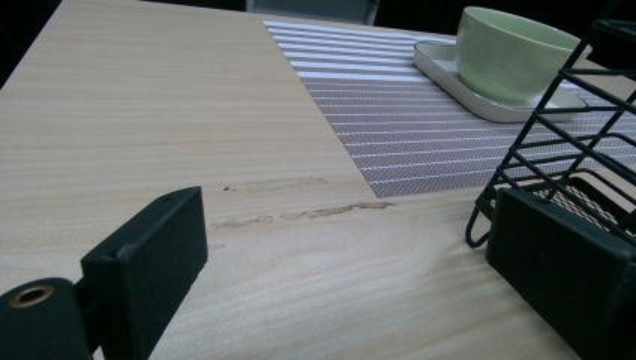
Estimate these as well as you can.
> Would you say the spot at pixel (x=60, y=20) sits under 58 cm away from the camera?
yep
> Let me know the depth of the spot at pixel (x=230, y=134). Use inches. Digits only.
8.3
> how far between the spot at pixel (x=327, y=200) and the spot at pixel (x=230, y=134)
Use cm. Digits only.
8.0
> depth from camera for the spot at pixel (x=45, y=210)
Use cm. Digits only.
14.3
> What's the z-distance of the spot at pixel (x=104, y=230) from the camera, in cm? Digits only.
14.1
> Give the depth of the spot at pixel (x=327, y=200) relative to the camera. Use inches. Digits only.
7.1
